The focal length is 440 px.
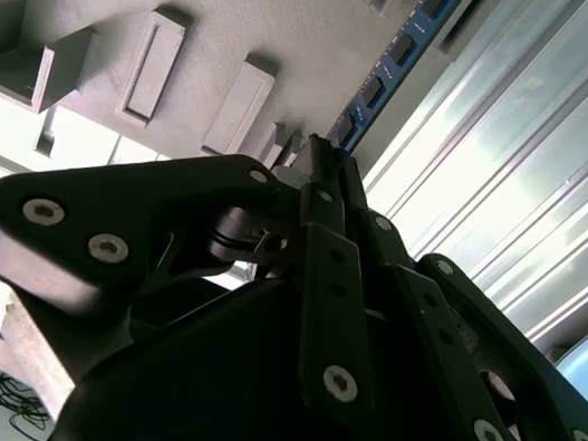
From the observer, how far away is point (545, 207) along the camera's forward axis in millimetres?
269

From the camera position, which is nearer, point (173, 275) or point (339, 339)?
point (339, 339)

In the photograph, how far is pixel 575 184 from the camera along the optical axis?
0.26 m

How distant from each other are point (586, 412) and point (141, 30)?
0.22 m

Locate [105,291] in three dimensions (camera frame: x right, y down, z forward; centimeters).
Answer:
(-2.8, 1.1, 6.7)

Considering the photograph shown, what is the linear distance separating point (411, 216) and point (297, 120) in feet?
0.32

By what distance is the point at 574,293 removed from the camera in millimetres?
307

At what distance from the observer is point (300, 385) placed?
63 millimetres

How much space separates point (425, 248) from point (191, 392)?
249 mm

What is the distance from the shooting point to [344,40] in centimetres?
21.1

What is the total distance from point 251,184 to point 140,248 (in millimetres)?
38

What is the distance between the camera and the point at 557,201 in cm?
26.7

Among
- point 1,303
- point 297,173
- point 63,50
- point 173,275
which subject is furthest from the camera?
point 63,50

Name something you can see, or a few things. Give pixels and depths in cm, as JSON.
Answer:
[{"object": "grey fixture plate", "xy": [217, 2], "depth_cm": 20.2}]

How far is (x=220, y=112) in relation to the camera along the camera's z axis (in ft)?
0.74

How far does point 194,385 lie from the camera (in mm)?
62

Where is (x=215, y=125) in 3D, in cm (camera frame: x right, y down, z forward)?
(-4.1, -5.0, 22.9)

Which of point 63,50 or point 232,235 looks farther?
point 63,50
